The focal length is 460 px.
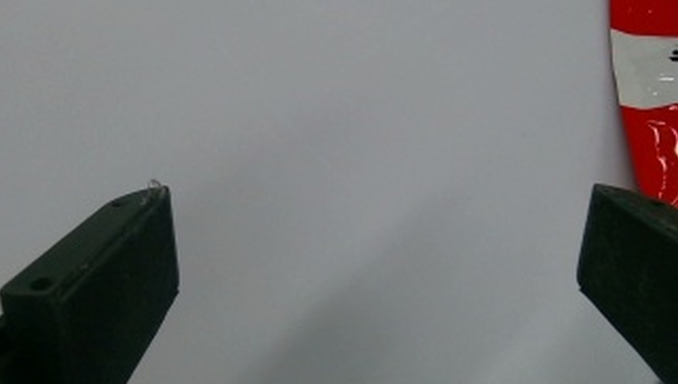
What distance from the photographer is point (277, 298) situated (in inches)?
6.13

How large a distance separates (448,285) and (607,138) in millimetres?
97

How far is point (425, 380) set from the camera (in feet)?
0.457

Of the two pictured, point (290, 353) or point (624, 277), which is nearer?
point (624, 277)

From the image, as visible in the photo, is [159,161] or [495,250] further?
[159,161]

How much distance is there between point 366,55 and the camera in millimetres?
226

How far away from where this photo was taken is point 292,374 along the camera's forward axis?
5.58 inches

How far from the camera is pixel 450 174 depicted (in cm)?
18.3

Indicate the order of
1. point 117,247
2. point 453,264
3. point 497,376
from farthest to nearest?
point 453,264 → point 497,376 → point 117,247

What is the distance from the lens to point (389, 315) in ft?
0.496

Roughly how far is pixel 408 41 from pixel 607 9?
107 mm

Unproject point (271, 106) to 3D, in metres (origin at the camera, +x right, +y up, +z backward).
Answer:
(-0.031, 0.039, -0.209)

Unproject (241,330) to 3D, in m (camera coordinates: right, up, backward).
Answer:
(-0.032, -0.045, -0.150)

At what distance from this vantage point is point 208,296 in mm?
157

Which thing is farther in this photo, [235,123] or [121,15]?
[121,15]

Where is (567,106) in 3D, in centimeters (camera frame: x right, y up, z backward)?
(10.0, 3.8, -20.1)

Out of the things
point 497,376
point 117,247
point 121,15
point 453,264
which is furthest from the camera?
point 121,15

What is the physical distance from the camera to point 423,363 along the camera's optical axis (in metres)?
0.142

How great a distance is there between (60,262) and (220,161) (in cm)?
12.8

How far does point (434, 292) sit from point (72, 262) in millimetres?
116

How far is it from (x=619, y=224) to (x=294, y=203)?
0.377 feet

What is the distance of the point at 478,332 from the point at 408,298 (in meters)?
0.024

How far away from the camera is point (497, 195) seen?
6.95 inches
